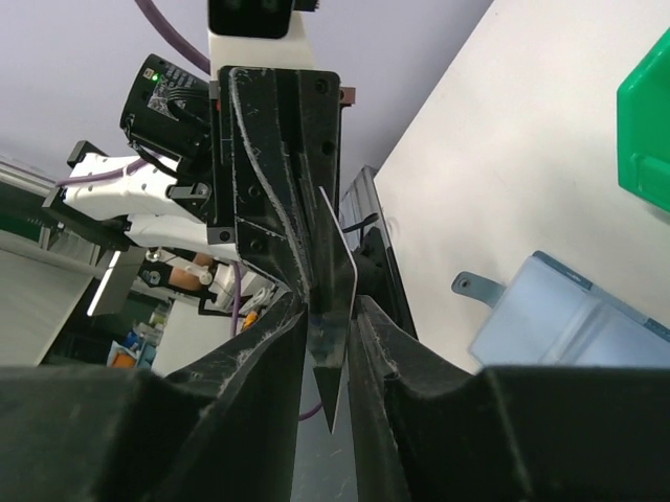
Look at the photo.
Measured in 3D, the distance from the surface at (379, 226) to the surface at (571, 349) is 36.7 cm.
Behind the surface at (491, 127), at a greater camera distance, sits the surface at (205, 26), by 15.4 cm.
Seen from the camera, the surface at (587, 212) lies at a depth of 30.1 cm.
